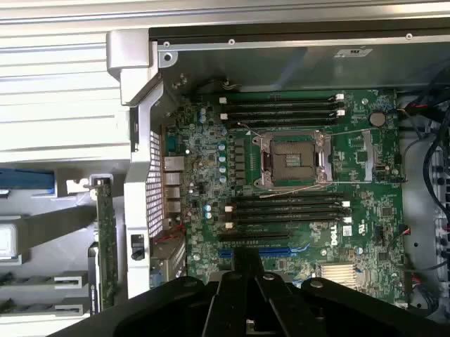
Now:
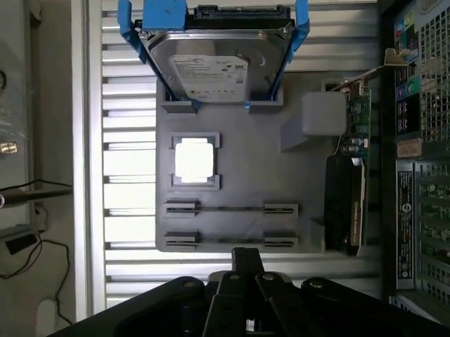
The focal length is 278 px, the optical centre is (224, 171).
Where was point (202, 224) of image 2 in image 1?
[13, 292]
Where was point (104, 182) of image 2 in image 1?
out of view
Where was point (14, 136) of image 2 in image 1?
out of view
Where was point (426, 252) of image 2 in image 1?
hidden
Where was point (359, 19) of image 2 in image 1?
hidden
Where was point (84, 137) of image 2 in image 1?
out of view
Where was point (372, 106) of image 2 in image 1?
hidden
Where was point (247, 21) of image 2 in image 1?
out of view
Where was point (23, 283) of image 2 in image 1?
out of view
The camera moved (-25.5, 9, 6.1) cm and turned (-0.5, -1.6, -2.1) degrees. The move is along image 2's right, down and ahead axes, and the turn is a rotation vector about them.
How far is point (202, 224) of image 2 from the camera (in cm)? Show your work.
Same point in image 1: (13, 292)
Lens distortion: small
Without the rotation = (13, 292) rotated by (0.5, 1.6, 2.1) degrees = (22, 279)
Disparity in x = 22 - 202 = -180 px
Pixels from centre = 22 - 224 = -202 px
Depth = (focal length * move right - pixels from centre * move ahead) / disparity = (278 * (-25.5) - (-202) * 6.1) / (-180) = (-7089 - (-1232.2)) / (-180) = -5856.8 / (-180) = 32.5 cm
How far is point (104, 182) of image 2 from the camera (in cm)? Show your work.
Same point in image 1: out of view, so can't triangulate
Estimated depth ~ 33.4 cm
